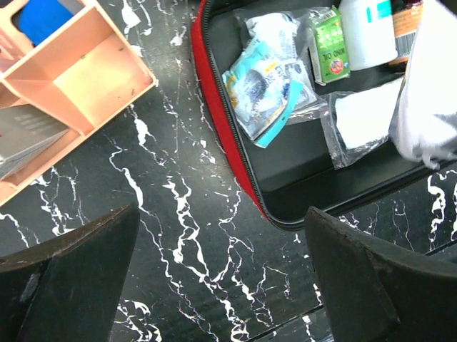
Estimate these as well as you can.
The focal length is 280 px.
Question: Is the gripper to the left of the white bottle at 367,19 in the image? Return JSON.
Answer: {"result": true}

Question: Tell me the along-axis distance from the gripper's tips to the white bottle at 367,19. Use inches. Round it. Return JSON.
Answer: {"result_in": 8}

